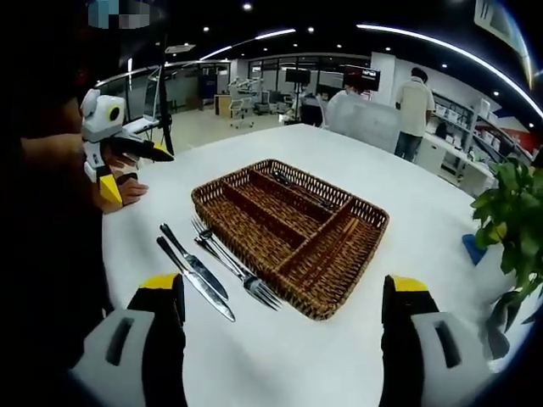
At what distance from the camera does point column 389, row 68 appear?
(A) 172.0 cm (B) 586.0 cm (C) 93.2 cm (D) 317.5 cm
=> (D)
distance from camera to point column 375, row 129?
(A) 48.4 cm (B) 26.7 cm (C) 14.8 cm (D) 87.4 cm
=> (D)
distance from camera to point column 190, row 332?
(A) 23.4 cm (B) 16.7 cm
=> (B)
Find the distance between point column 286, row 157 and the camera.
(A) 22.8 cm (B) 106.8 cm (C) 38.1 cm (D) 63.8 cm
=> (D)
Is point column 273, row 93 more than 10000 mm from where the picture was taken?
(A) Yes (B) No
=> (B)
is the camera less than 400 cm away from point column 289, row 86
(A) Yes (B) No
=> (B)
